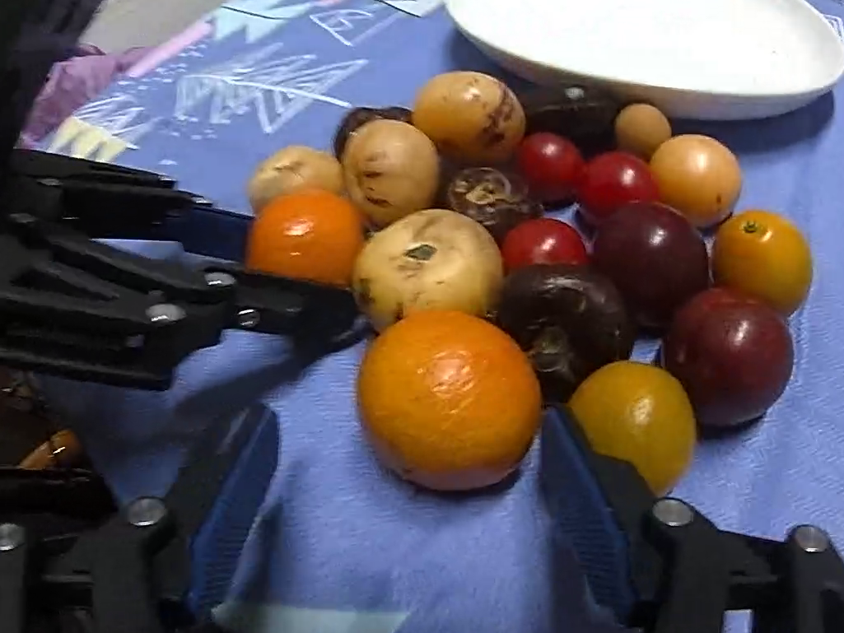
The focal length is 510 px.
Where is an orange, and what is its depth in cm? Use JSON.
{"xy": [449, 397], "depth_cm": 10.7}
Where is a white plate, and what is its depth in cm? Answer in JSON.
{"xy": [701, 36], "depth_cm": 25.6}
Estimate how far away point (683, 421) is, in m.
0.103
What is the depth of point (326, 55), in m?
0.332
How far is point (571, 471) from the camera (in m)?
0.092
